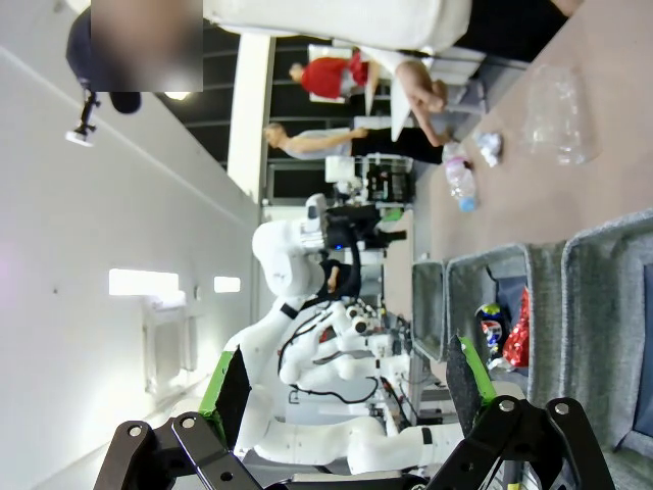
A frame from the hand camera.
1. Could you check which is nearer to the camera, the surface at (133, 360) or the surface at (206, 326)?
surface at (133, 360)
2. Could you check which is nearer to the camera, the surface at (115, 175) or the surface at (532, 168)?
surface at (532, 168)
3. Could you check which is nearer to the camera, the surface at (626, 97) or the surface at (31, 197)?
surface at (626, 97)
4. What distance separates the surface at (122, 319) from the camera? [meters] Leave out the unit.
2.30
